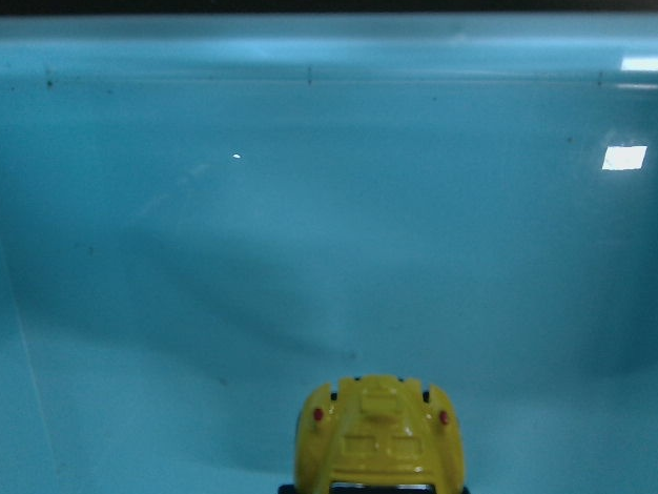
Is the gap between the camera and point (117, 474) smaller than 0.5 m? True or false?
true
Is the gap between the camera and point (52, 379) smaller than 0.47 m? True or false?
true
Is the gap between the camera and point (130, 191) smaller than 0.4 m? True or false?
true
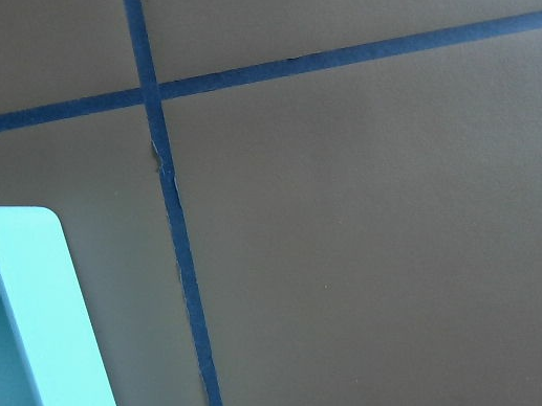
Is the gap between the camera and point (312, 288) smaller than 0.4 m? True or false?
true
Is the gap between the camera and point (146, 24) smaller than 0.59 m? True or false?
true
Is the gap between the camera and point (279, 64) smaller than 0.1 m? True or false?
false
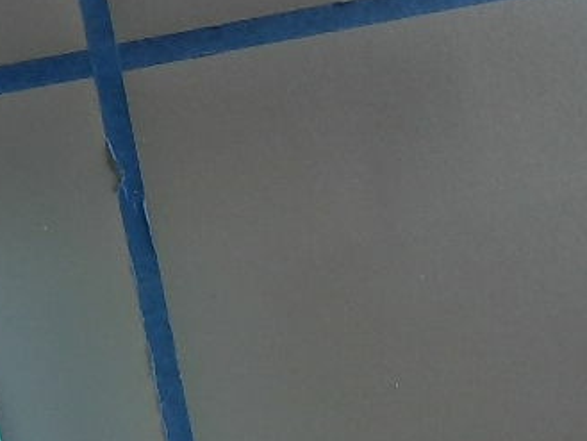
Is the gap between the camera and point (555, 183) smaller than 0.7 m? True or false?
true
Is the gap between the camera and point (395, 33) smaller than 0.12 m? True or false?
false
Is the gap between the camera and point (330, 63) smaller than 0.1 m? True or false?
false
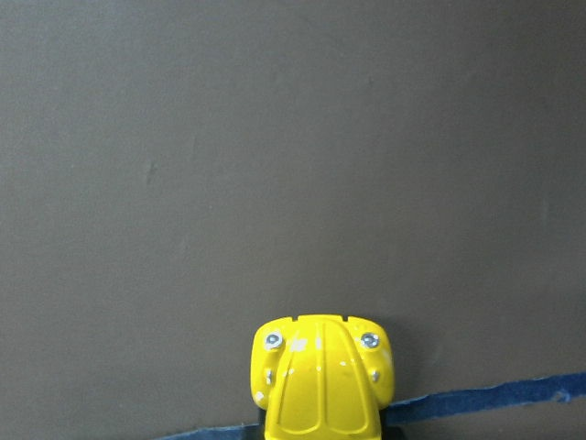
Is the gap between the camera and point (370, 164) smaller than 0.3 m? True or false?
true
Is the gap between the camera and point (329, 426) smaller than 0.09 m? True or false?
false
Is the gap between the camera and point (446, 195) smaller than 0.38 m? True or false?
true
